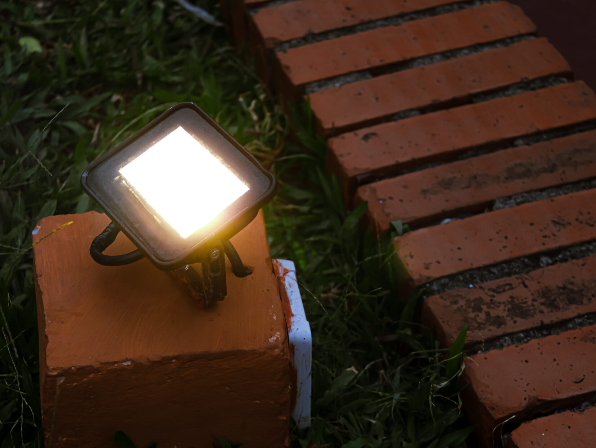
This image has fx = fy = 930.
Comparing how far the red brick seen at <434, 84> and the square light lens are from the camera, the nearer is the square light lens.
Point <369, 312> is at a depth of 0.710 meters.
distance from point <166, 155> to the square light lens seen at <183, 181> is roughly 0.022 meters
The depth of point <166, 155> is 0.587 meters.
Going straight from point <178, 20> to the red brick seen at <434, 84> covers 0.274 meters.
